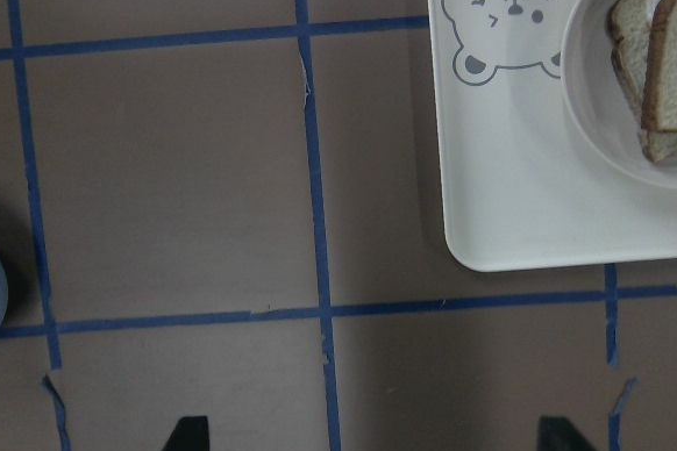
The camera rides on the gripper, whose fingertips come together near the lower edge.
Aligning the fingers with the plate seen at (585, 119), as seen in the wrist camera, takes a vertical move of 4.8 in up.
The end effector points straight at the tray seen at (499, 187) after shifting 5.1 in to the right and 2.6 in up.
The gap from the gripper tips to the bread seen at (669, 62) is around 13.8 in.
